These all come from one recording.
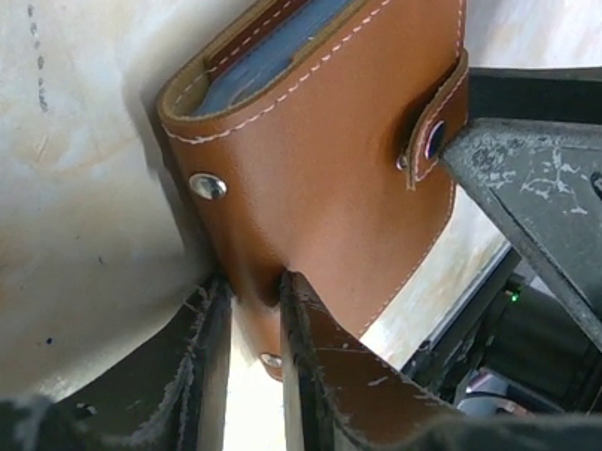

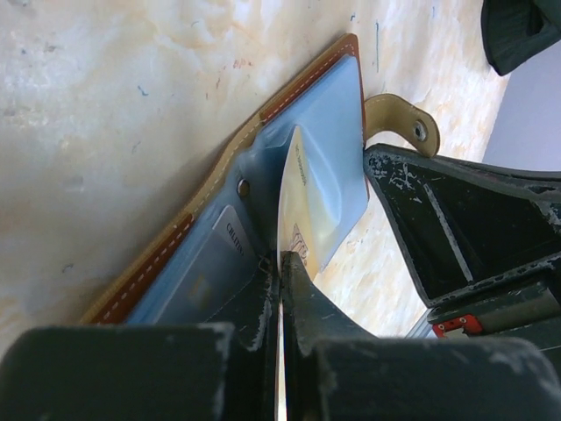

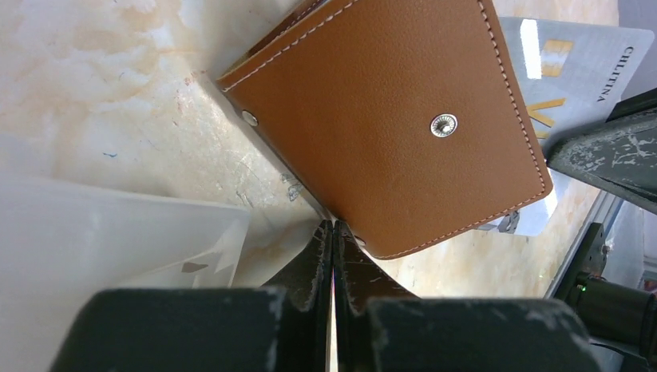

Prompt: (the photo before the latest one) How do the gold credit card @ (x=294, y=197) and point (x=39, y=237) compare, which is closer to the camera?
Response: point (x=39, y=237)

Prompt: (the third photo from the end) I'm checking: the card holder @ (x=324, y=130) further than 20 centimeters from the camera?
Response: no

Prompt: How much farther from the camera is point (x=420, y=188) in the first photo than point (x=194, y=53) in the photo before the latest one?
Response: 7.8 centimeters

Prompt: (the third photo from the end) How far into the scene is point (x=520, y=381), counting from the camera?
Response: approximately 40.8 centimeters

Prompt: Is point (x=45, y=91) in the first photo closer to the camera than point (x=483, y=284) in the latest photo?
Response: yes

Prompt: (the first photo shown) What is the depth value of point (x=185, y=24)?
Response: approximately 10.7 centimeters

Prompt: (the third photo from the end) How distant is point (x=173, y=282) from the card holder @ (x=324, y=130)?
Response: approximately 4.5 centimeters

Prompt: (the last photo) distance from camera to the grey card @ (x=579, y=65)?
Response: approximately 10.9 centimeters

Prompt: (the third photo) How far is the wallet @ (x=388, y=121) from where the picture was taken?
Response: approximately 11.4 centimeters

